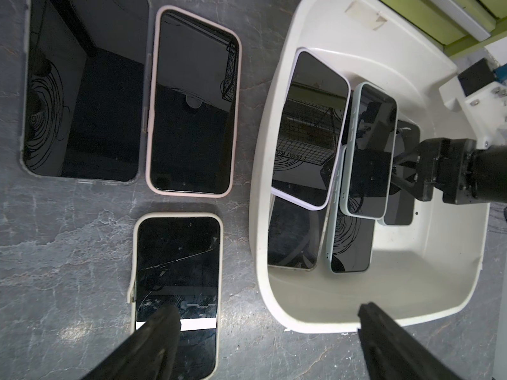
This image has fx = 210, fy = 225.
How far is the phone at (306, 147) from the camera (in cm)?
21.6
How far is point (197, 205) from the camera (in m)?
0.208
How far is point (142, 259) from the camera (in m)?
0.181
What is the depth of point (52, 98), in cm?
15.5
